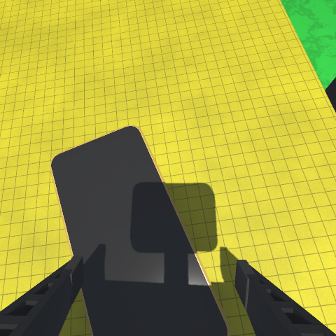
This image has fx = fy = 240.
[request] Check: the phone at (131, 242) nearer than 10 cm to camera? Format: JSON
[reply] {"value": false}
